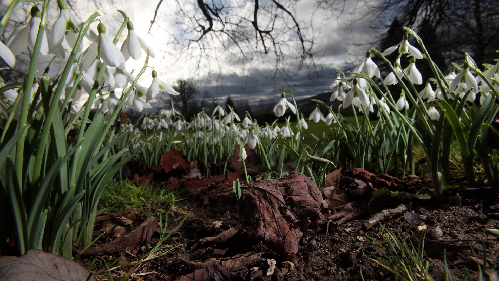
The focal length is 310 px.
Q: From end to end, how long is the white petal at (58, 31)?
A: 2.2 cm
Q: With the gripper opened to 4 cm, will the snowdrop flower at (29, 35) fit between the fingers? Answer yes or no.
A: yes
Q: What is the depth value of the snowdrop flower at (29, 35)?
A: 16.5 cm
